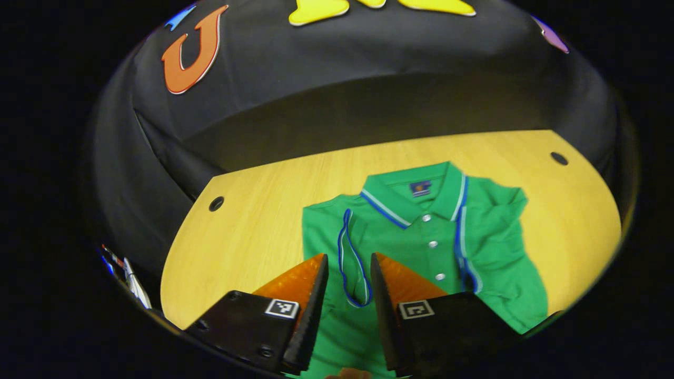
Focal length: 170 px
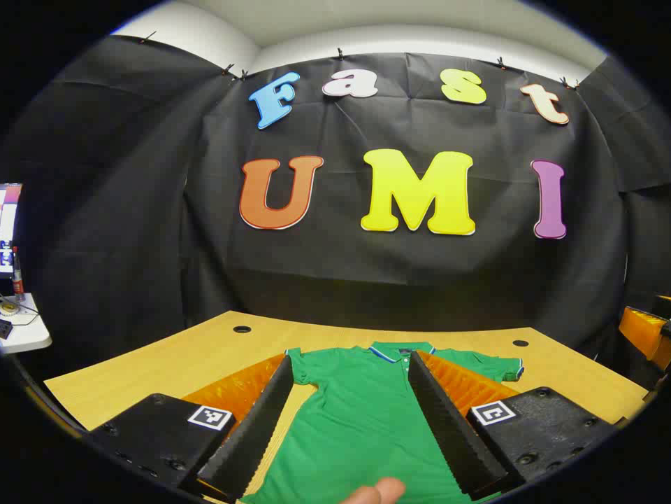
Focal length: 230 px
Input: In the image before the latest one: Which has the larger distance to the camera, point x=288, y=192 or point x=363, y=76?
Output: Point x=288, y=192.
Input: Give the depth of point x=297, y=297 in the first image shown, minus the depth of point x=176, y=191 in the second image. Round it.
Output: -23 in.
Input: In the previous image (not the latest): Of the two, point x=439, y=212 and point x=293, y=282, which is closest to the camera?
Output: Point x=293, y=282.
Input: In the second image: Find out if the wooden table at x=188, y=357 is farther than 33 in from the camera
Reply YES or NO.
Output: NO.
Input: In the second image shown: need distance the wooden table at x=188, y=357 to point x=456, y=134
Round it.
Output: 41 in.
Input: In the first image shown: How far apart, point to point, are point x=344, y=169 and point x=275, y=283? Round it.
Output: 12 in.
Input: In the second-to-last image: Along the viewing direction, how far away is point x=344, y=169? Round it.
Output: 14 in.
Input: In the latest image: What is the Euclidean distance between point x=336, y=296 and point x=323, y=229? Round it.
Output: 9 in.
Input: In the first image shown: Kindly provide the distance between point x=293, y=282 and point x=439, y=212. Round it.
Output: 9 in.
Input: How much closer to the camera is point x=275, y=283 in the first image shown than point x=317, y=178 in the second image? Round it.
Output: 23 in.
